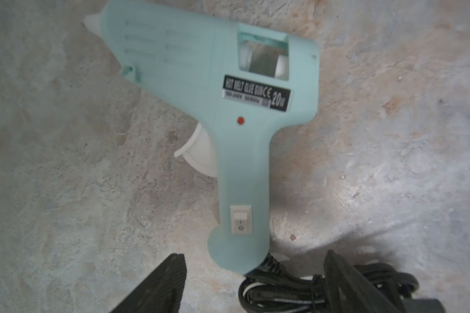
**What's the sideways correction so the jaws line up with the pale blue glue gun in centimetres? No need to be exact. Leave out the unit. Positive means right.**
-3

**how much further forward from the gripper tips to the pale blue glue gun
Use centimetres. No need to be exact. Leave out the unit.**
3

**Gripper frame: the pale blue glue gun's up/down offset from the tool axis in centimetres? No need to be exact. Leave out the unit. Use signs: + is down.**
-9

